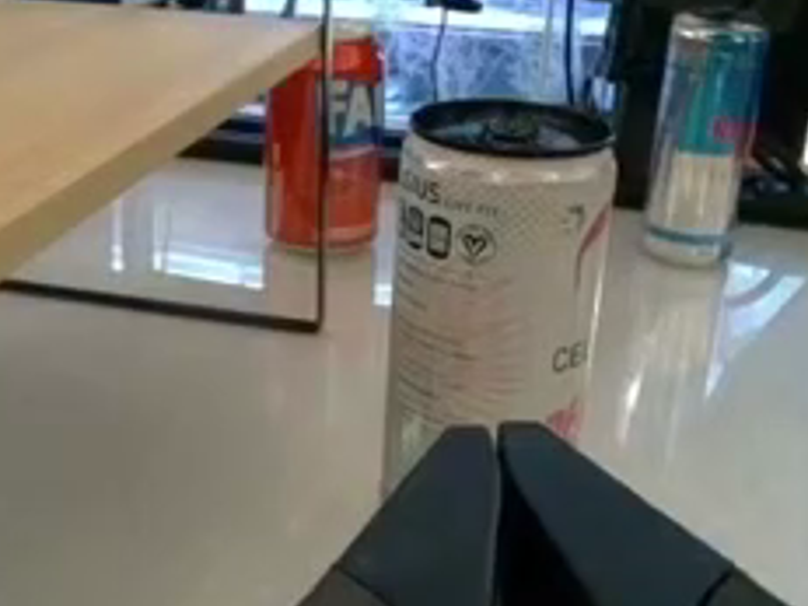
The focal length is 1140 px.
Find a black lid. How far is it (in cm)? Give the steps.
Pixel: (494, 127)
Edges: (414, 127), (606, 127)
Size in pixels = 606 - 414 = 192 px
True size ≈ 5.1 cm
Distance from the camera = focal length · true size / size in pixels = 1140 · 5.1 / 192 = 30.3 cm
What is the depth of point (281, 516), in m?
0.403
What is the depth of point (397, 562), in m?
0.075
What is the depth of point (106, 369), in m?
0.498
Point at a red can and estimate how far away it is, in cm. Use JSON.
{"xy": [355, 96], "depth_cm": 59.7}
